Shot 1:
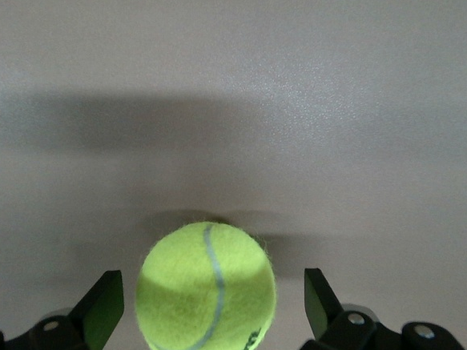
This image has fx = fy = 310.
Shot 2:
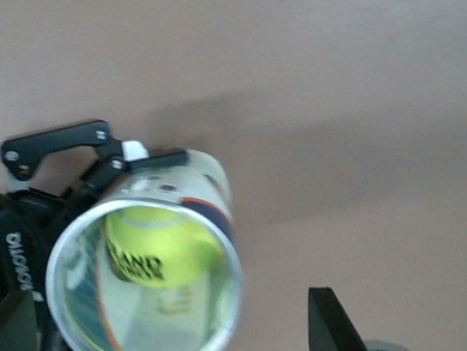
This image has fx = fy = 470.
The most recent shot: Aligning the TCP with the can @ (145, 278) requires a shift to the left.
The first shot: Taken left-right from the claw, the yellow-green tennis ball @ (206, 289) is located 0.1 centimeters to the left.
